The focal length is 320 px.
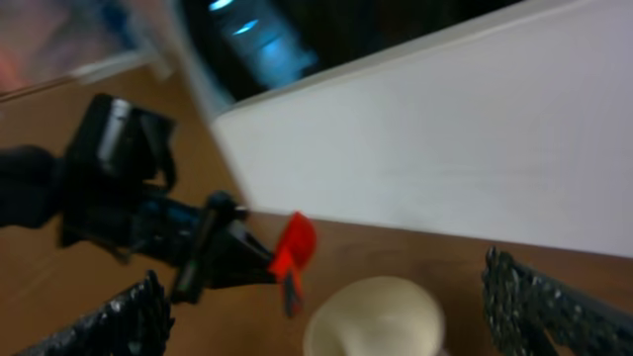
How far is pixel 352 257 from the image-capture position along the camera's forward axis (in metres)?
0.70

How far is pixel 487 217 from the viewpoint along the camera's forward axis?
569 mm

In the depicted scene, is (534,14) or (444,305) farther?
(444,305)

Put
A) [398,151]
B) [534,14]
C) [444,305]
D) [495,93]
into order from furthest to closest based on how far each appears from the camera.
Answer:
[398,151]
[444,305]
[495,93]
[534,14]

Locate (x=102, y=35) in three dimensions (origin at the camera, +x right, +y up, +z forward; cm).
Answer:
(-58.8, 39.4, 88.6)

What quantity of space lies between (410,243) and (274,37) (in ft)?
2.02

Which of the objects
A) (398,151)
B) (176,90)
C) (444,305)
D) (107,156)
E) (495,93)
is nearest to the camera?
(107,156)

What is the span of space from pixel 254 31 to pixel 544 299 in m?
0.94

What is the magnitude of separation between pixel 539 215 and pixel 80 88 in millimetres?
1077

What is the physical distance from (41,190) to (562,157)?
588mm

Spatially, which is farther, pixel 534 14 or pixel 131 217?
pixel 534 14

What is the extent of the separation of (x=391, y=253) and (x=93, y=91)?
2.874ft

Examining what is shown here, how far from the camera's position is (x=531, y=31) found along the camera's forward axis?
0.40m

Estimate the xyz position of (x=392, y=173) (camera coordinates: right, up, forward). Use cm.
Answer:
(16.3, 0.6, 66.7)

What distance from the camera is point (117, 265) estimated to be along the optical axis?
88.5 centimetres

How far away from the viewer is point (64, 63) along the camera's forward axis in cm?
83.2

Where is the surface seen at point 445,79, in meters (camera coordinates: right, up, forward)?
(0.206, 0.151, 0.499)

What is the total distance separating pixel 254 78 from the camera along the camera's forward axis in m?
0.95

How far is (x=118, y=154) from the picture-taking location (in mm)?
255

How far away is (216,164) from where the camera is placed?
1091 millimetres

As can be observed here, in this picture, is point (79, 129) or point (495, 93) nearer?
point (79, 129)

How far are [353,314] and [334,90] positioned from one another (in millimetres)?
429

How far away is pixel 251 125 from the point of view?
939 millimetres
